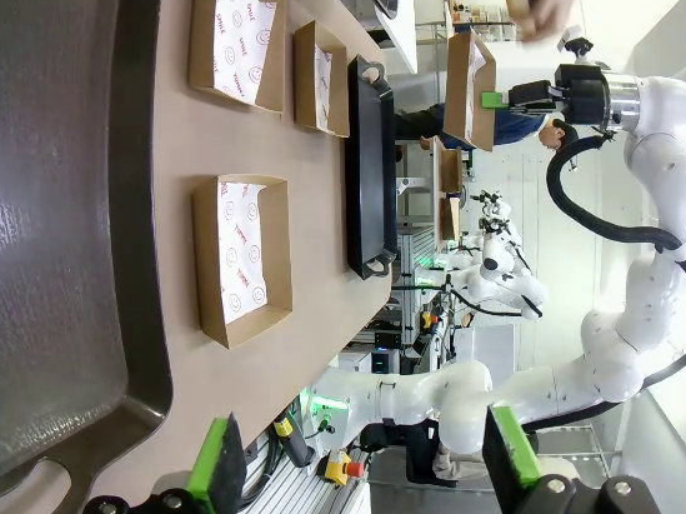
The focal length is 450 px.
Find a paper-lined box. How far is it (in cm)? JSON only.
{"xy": [241, 241], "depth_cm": 43.2}
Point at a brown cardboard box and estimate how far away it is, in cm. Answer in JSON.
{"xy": [461, 44], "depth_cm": 51.4}
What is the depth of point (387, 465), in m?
3.927
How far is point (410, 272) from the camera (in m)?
2.411
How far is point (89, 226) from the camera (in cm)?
24.7
